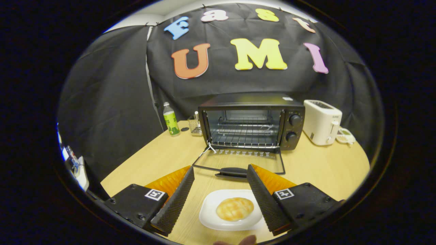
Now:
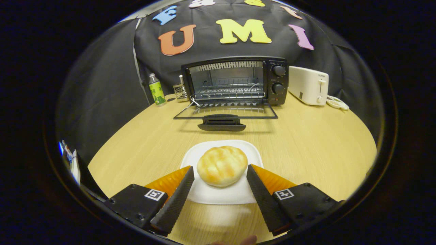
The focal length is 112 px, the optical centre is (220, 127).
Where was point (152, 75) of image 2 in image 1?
[166, 103]
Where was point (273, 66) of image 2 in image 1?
[291, 116]
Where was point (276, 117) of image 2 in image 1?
[284, 172]
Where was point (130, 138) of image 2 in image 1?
[146, 171]
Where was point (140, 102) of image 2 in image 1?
[153, 124]
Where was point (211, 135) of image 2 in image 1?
[225, 181]
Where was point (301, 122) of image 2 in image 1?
[306, 168]
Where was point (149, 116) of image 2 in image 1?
[163, 148]
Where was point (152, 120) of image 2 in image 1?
[168, 154]
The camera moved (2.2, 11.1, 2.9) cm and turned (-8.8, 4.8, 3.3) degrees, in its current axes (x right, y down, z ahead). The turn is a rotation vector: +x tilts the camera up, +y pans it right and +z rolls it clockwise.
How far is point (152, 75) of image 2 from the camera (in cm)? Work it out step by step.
Same point in image 1: (166, 103)
Lens distortion: too large to triangulate
Depth: about 41.1 cm
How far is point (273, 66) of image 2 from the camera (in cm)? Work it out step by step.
Same point in image 1: (291, 116)
Lens distortion: too large to triangulate
Depth: about 24.9 cm
